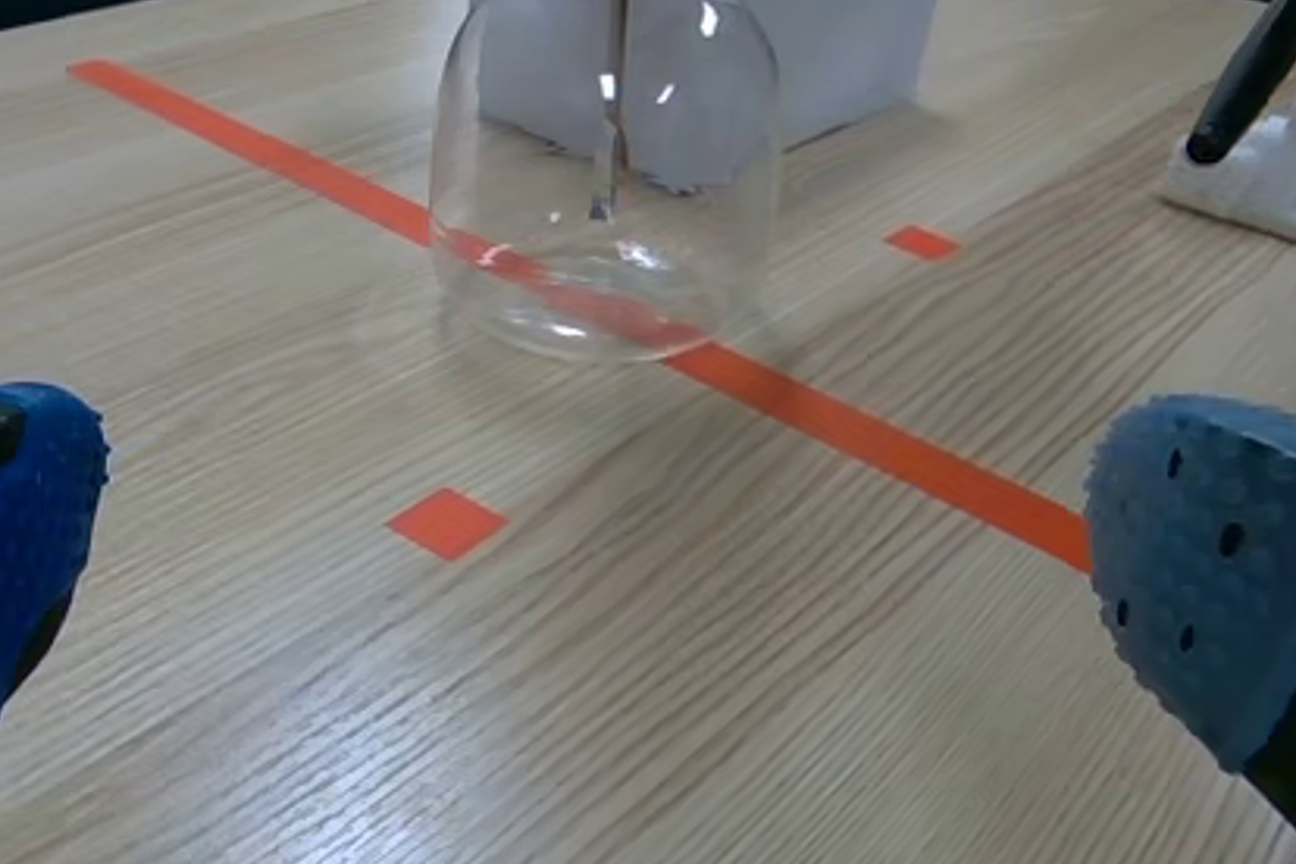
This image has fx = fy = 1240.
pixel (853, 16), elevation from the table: 0.048 m
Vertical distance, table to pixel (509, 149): 0.058 m
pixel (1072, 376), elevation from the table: 0.000 m
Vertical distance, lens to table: 0.171 m
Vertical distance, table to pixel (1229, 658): 0.108 m
